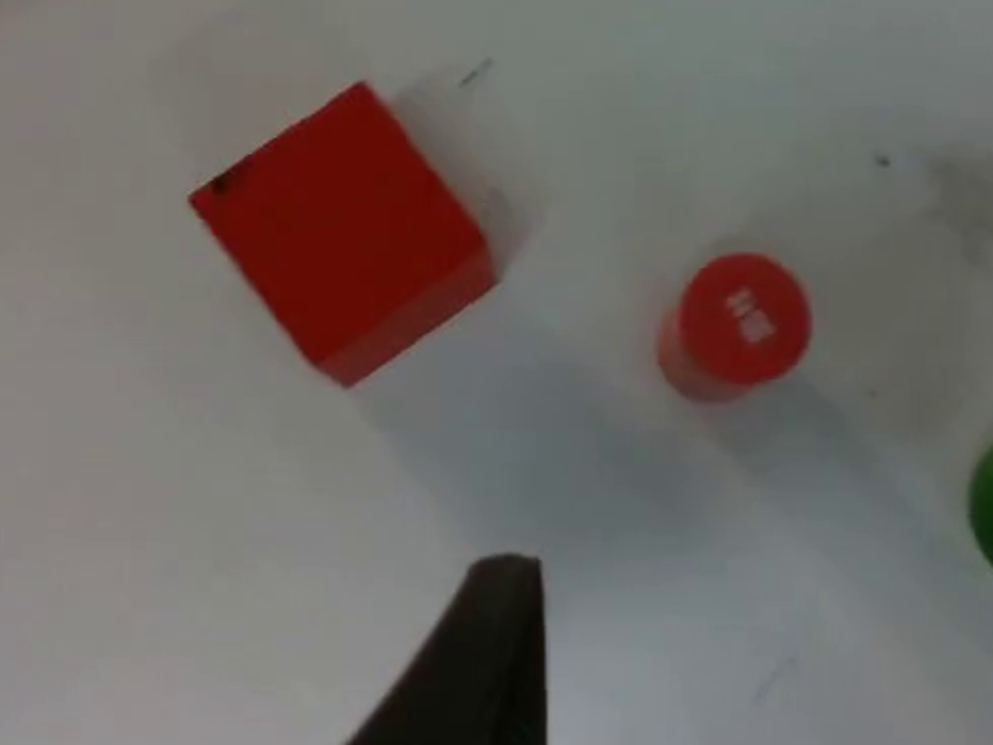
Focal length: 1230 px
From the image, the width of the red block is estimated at 4.6 centimetres.
